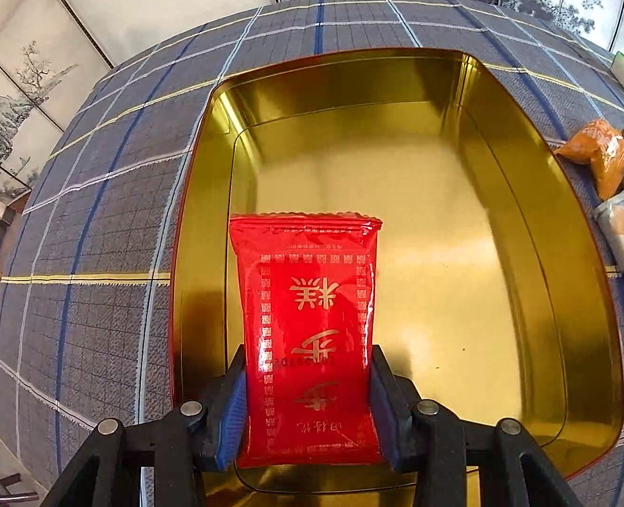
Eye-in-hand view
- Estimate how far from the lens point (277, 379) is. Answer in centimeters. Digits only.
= 9.6
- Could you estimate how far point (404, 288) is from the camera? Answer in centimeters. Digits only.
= 13.9
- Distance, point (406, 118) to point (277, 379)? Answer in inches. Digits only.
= 7.2
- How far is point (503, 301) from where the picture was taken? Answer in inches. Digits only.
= 4.9
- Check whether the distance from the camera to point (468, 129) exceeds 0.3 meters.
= nope
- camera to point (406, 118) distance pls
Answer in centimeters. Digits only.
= 18.3
